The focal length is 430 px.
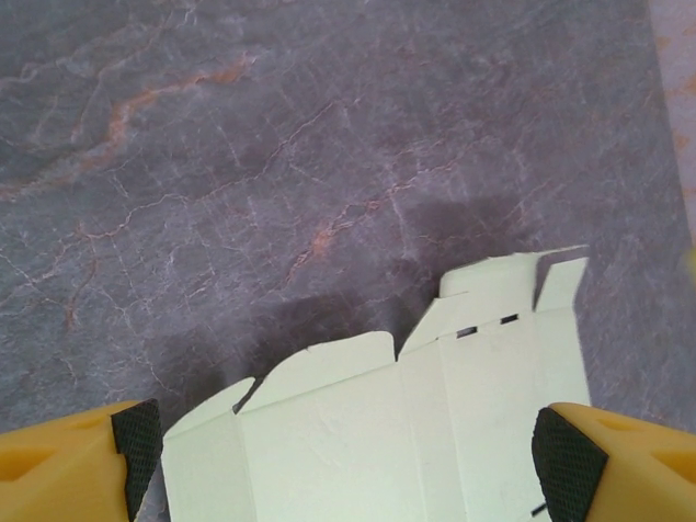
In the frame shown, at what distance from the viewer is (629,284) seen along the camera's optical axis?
45.2 cm

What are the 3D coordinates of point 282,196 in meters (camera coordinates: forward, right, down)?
(0.233, -0.035, -0.035)

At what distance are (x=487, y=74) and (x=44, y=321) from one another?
343 millimetres

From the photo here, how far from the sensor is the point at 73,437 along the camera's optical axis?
2.81 inches

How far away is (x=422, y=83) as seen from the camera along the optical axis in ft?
0.999

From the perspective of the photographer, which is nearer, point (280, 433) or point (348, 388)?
point (280, 433)

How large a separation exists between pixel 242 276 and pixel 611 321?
376mm

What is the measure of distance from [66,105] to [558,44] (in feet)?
1.408

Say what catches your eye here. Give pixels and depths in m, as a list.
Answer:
- paper box (414, 426): 0.268 m

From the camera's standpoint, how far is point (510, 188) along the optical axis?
0.350 meters

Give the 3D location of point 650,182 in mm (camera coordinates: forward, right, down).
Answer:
(508, 357, -92)

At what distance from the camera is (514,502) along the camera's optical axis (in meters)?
0.311

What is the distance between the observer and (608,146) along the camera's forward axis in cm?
45.7

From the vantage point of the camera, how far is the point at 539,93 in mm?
391

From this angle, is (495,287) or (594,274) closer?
(495,287)

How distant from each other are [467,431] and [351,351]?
0.402 ft

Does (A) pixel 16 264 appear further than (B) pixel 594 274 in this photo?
No

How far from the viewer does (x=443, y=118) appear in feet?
1.027
